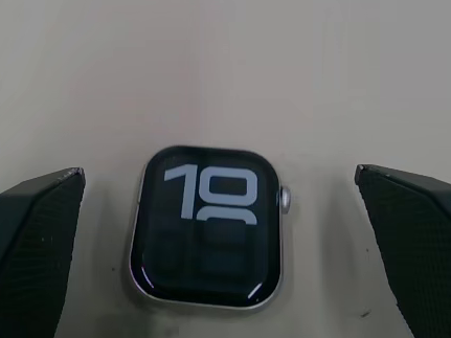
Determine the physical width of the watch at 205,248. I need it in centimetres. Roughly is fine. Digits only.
4
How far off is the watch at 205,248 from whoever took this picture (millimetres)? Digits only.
98
